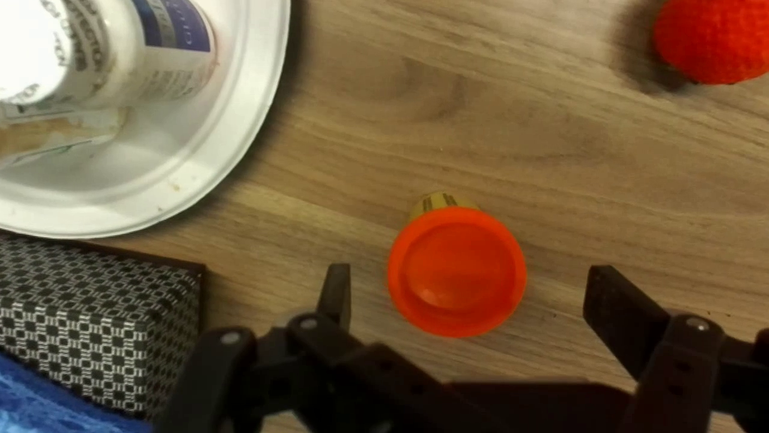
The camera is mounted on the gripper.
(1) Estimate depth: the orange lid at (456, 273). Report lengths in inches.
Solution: I'd estimate 6.5 in.
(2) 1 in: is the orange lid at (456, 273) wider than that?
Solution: Yes.
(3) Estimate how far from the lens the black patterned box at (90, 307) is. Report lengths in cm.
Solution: The depth is 17.3 cm.
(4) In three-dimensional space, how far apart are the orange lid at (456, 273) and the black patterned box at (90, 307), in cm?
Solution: That's roughly 14.3 cm.
